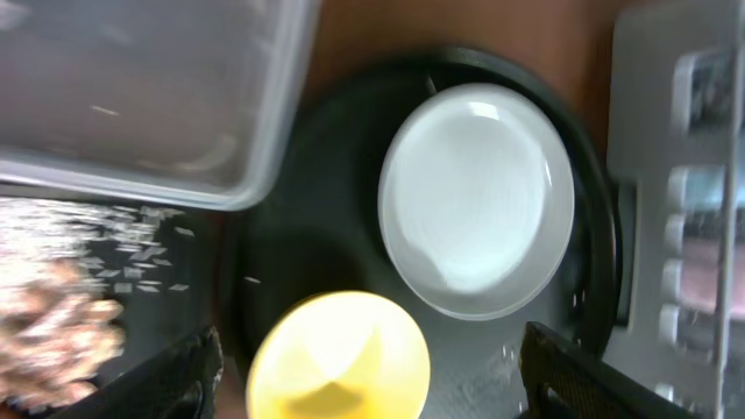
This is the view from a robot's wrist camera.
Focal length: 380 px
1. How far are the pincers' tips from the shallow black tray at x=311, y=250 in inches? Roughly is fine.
8
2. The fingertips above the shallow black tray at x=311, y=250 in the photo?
no
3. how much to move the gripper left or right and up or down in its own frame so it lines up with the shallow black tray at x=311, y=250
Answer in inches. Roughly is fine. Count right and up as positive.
-2, -3
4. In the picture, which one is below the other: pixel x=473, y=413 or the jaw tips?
pixel x=473, y=413
